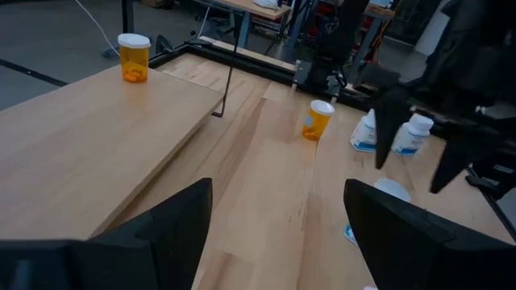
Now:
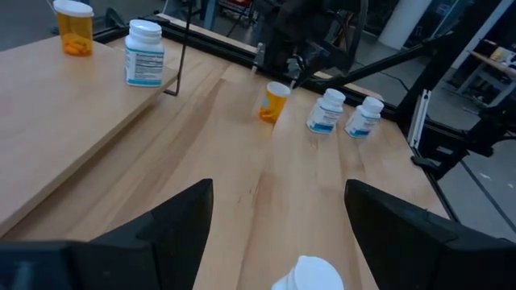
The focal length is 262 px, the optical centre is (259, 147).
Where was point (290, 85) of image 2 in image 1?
[331, 102]
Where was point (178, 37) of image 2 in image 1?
[220, 58]
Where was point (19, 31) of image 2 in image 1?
[77, 57]
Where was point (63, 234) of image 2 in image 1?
hidden
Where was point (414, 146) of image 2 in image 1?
[468, 165]
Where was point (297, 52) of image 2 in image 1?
[336, 69]
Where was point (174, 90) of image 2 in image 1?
[220, 112]
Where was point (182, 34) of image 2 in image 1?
[224, 55]
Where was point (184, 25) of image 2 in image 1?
[228, 47]
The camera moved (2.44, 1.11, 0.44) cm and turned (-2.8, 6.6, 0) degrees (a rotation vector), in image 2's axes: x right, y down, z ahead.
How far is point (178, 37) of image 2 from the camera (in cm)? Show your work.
Same point in image 1: (220, 58)
Lens distortion: small
Corrected for the turn = (220, 58) rotated by (2.8, -6.6, 0) degrees = (187, 41)
Disparity in x = 187 − 178 = 9 px, too small to triangulate
Depth by eye ≈ 67.4 cm
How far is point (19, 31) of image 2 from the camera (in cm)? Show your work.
Same point in image 1: (77, 57)
Lens distortion: small
Corrected for the turn = (77, 57) rotated by (2.8, -6.6, 0) degrees = (24, 33)
Disparity in x = 24 − 19 = 5 px, too small to triangulate
Depth by eye ≈ 203.4 cm
